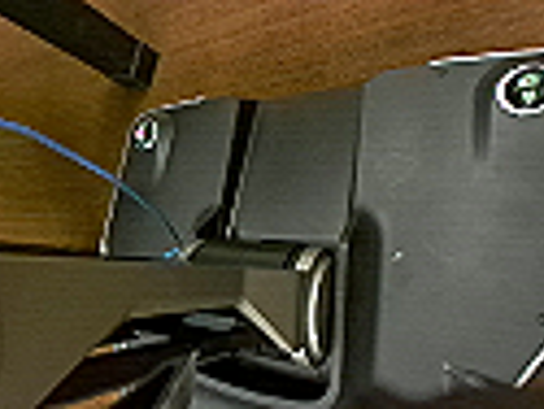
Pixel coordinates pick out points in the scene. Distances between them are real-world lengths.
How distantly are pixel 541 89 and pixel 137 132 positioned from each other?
57.1cm

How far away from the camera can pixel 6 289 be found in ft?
0.52

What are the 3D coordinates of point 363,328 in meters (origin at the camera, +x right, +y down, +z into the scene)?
(0.097, 0.133, 0.423)

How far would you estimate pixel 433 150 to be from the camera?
451 mm

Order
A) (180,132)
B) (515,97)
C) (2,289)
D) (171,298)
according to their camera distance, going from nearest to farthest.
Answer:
(2,289)
(171,298)
(515,97)
(180,132)

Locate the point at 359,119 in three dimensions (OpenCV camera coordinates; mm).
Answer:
(120, -118, 548)

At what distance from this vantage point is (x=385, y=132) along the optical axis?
1.572 ft

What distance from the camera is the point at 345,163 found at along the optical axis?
1.740 ft

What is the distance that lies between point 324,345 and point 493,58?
1.198 ft

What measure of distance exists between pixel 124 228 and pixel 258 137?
270 mm

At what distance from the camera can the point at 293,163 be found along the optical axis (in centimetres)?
57.2

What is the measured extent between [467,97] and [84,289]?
1.433 ft

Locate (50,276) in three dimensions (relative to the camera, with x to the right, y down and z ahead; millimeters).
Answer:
(-100, 32, 174)

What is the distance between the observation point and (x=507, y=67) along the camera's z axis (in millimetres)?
436

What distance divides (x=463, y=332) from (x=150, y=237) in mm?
443

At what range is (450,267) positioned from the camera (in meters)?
0.41

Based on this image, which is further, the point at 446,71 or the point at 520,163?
the point at 446,71

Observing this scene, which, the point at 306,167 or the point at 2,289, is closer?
the point at 2,289

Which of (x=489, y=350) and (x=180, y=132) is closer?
(x=489, y=350)

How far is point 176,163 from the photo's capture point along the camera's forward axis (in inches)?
24.74

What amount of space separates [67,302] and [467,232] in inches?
15.00

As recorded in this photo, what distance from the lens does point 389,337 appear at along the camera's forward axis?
41.4 centimetres

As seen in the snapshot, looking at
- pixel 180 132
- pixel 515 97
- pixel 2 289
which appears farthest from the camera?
pixel 180 132
